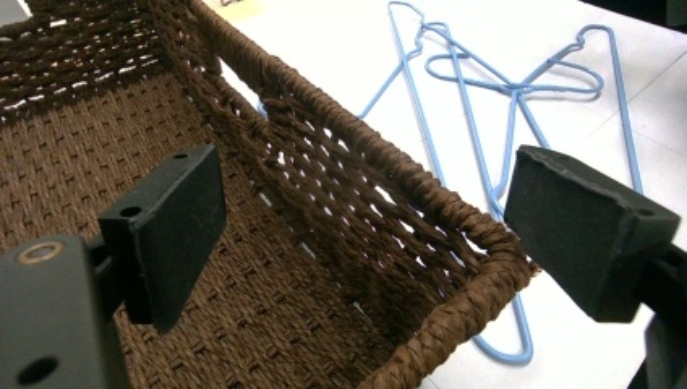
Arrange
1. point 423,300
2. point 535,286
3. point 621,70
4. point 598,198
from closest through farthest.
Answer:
point 598,198, point 423,300, point 535,286, point 621,70

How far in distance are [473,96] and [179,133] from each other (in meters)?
0.279

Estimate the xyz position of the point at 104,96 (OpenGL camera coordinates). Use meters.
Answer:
(-0.222, 0.091, -0.326)

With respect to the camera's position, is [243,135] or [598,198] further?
[243,135]

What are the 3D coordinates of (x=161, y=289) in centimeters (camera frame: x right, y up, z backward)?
(-3.6, -1.9, -6.9)

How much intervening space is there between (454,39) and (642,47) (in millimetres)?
227

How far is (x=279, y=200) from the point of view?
0.249 m

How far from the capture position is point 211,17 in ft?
0.688

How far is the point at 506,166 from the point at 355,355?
0.194m

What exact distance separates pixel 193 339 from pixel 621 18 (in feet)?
2.048

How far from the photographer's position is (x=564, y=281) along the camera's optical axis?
0.078m

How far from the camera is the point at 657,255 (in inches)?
2.52

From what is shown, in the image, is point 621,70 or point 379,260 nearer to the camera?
point 379,260

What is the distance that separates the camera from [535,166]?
0.284 feet

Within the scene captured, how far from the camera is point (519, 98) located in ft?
1.135

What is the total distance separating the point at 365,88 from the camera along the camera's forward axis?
0.353 meters

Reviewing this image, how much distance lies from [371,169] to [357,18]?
389mm

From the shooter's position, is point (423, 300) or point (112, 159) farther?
point (112, 159)

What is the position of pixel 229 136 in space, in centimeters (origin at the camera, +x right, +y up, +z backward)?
(-8.8, 4.4, -27.3)

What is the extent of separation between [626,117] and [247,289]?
0.373 metres

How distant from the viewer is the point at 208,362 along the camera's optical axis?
0.598 feet

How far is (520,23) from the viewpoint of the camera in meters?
0.458

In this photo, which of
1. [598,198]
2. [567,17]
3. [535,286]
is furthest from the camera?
[567,17]
